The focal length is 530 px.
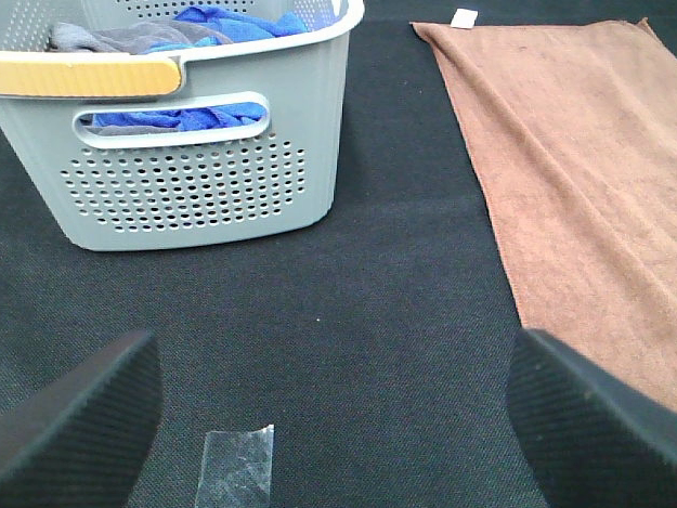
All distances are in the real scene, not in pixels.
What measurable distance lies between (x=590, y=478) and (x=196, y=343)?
348 mm

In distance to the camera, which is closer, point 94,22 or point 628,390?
point 628,390

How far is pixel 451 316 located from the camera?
425mm

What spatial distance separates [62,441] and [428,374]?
33.7 cm

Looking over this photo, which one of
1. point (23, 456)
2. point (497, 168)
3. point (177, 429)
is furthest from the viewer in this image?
point (497, 168)

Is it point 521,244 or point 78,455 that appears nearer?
point 78,455

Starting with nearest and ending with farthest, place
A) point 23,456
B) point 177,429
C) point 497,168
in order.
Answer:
point 23,456 < point 177,429 < point 497,168

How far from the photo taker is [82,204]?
39.9cm

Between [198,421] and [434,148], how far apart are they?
1.134 feet

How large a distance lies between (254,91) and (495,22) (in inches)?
19.95

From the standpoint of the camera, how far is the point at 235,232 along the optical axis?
0.450 m

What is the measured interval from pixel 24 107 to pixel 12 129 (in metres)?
0.024

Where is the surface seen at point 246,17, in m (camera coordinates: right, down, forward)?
(-0.100, -0.256, 0.570)

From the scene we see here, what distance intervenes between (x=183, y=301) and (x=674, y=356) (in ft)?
1.217

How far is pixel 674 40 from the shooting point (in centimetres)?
69.3

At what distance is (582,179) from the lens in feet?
1.699

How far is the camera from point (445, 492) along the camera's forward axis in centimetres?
34.4

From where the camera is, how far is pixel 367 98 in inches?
23.68

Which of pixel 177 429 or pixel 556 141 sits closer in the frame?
pixel 177 429

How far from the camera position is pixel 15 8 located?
1.351 feet

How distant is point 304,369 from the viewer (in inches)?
15.51

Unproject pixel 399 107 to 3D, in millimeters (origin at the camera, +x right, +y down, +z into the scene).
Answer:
(68, -164, 592)

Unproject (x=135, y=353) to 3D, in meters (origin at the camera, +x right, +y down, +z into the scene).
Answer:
(-0.040, 0.019, 0.106)
